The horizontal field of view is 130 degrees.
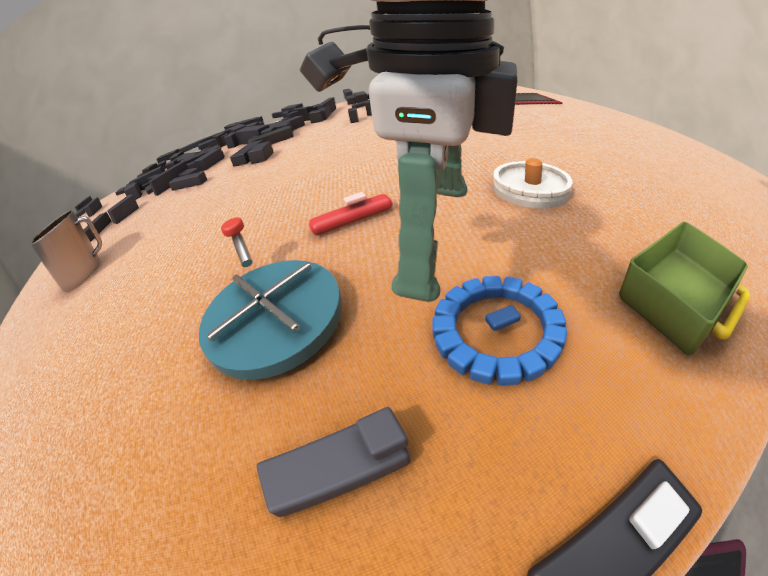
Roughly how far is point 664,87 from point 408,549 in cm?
340.4

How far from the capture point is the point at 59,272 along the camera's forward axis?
0.451m

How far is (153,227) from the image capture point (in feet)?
2.005

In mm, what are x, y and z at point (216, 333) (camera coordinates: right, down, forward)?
(-151, 41, 278)

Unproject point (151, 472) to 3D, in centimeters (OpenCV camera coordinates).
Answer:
(-19.7, 15.6, 20.9)

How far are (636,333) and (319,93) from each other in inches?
112.50

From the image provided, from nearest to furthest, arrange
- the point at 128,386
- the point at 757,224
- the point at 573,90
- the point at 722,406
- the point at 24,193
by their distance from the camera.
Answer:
the point at 722,406
the point at 128,386
the point at 757,224
the point at 24,193
the point at 573,90

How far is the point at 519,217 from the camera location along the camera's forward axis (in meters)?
0.408

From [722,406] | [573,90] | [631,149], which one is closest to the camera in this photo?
[722,406]

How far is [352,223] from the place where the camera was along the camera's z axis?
17.90 inches

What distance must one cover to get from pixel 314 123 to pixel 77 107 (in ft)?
7.724

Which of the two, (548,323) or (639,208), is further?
(639,208)

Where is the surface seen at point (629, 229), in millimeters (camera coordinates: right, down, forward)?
(320, -76, 357)

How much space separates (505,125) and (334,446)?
8.53 inches

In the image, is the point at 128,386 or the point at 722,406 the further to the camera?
the point at 128,386

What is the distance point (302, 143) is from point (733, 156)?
3.072 metres

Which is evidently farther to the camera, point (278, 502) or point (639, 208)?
point (639, 208)

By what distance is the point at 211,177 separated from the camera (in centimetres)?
78.7

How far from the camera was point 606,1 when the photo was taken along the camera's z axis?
178.1cm

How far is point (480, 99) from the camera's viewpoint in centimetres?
14.8

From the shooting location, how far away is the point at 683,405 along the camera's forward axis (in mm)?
182

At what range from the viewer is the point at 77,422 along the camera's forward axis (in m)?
0.249

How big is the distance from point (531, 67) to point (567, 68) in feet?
1.626
